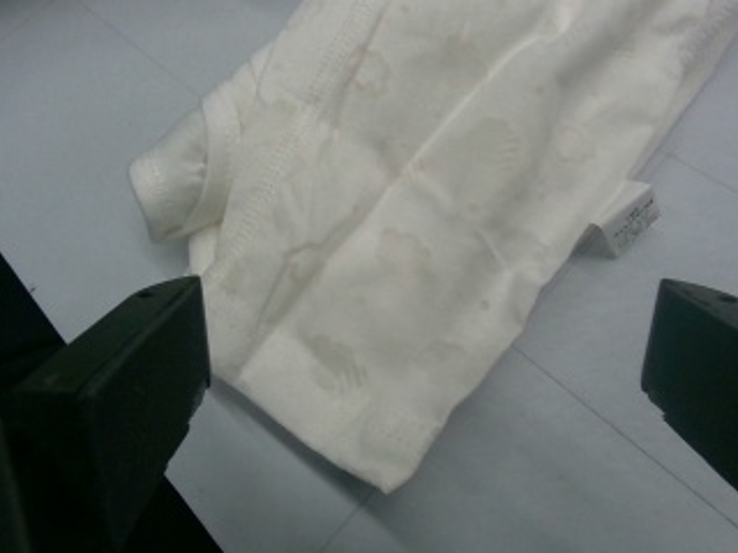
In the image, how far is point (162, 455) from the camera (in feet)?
0.252

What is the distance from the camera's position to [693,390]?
0.267 ft

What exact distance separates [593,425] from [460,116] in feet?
0.344

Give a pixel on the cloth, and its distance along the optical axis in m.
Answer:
[411,208], 0.159 m

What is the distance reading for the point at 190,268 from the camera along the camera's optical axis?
0.179 metres

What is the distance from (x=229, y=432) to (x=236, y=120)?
101mm

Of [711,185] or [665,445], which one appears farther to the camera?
[711,185]

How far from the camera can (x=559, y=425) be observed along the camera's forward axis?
150mm

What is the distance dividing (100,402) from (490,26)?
0.157 metres

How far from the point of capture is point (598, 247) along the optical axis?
169 mm

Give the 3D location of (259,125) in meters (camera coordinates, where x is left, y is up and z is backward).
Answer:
(0.035, 0.048, -0.160)

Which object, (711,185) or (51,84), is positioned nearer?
(711,185)

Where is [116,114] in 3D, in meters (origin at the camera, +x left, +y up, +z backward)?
(0.114, 0.074, -0.228)

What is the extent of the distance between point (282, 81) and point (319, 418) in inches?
4.17

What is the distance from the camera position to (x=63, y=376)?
6.2 centimetres

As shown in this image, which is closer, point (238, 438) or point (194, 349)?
point (194, 349)

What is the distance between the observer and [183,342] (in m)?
0.086

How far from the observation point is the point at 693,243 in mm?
164
